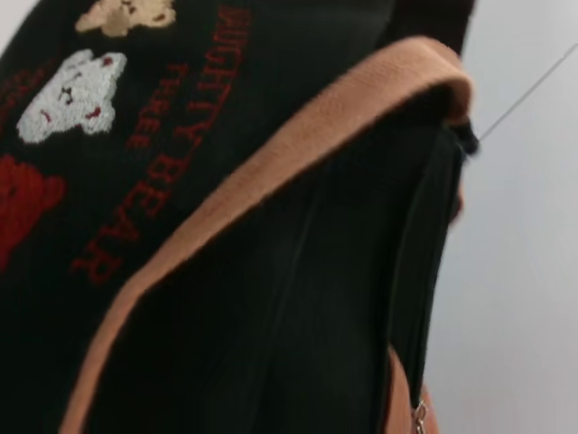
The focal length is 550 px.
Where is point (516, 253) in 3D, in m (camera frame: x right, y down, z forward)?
(0.225, 0.036, 0.562)

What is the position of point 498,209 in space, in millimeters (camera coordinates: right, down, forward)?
(216, -10, 587)

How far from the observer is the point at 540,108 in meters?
0.614

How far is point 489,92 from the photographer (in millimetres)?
646

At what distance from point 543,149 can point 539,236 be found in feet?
0.330

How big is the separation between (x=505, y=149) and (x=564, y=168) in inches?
2.51

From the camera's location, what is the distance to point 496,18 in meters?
0.685

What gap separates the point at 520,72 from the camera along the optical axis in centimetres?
64.3

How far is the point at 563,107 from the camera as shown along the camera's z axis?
60.7cm

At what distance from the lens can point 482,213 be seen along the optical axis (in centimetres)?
59.1

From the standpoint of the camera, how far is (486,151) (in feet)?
2.028

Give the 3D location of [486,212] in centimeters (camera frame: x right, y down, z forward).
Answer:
(20.5, -0.7, 59.0)

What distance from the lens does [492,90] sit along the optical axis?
0.646 m

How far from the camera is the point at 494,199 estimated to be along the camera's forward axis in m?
0.593
